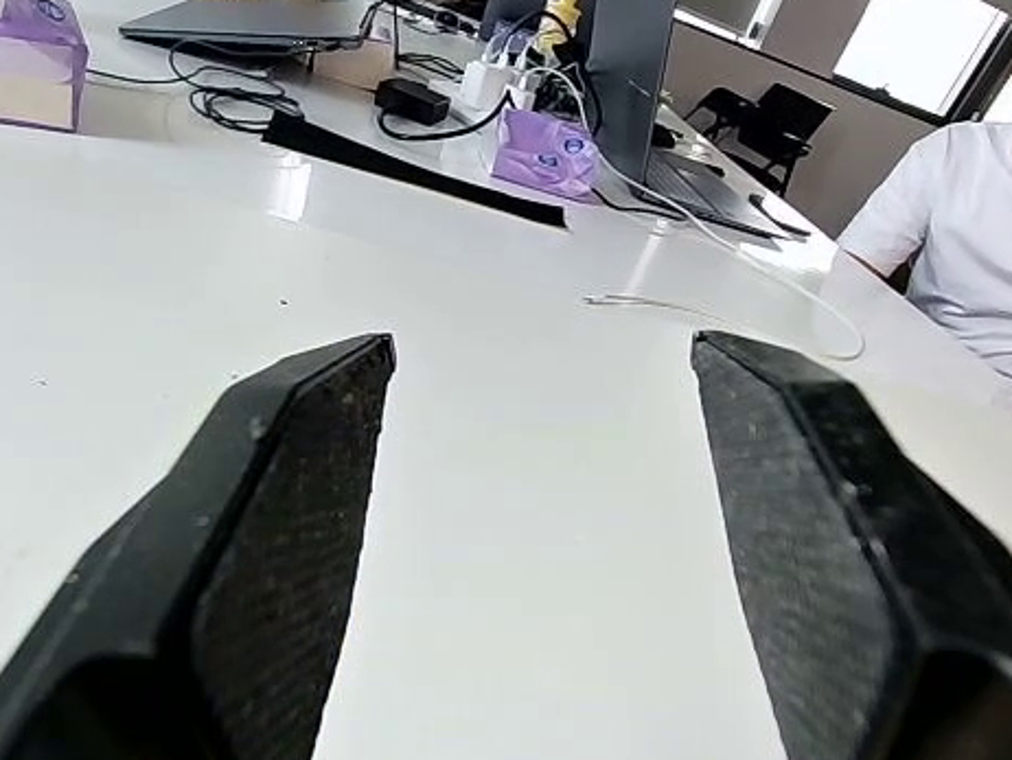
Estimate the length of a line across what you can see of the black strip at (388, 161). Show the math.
Physical size ~ 28.8 cm
Edges: (270, 126), (564, 214)
Size in the image = sqrt((564 - 270)**2 + (214 - 126)**2) = 307 px
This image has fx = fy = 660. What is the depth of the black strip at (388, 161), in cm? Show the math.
Distance from the camera = focal length * physical size / size in the image = 660 * 28.8 / 307 = 61.9 cm
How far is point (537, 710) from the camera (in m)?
0.222
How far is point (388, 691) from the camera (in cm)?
21.0
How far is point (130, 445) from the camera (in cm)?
25.4
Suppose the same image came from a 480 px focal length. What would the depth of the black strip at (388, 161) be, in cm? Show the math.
Distance from the camera = focal length * physical size / size in the image = 480 * 28.8 / 307 = 45.0 cm
